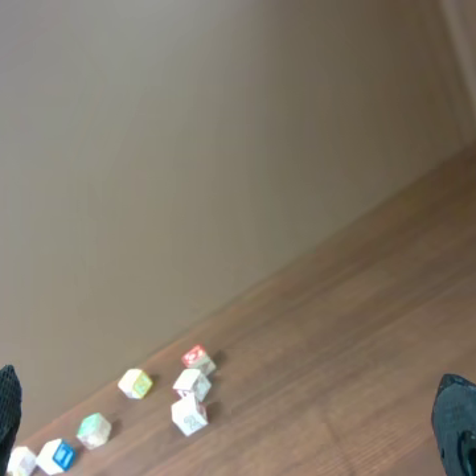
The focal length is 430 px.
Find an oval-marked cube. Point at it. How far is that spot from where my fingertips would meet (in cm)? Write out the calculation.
Where the fingertips would meet: pixel (226, 395), depth: about 9.5 cm
Oval-marked cube: pixel (94, 430), depth: about 56.7 cm
Forward = object depth - fingertip depth = 56.7 - 9.5 = 47.2 cm
Right of the fingertips: about -17.7 cm
Down from the fingertips: about 22.2 cm
Distance = sqrt(forward^2 + right^2 + down^2) = sqrt(47.2^2 + (-17.7)^2 + 22.2^2) = 55.1 cm
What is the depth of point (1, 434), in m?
0.087
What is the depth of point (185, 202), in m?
0.649
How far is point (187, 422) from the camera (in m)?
0.494
